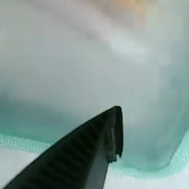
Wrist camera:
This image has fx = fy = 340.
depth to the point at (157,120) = 6.6 inches
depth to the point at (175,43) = 5.5 inches
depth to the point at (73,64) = 6.2 inches
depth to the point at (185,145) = 6.6 inches
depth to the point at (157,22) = 5.3 inches
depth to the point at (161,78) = 5.9 inches
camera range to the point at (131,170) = 7.1 inches
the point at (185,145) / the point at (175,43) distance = 2.2 inches
